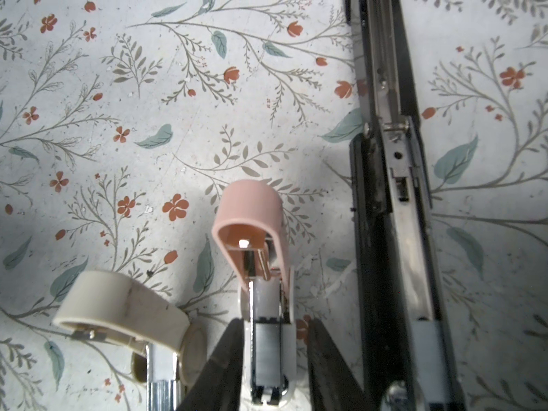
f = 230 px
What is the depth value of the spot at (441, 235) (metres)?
0.126 metres or so.
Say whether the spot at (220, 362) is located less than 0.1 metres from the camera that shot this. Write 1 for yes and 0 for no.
1
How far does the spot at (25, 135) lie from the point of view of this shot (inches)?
Depth: 7.0 inches.
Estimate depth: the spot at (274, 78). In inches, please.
About 6.1 inches from the camera.
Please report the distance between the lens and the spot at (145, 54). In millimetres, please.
Somewhere near 174 millimetres.
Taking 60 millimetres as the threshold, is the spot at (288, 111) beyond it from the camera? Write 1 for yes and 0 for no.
1
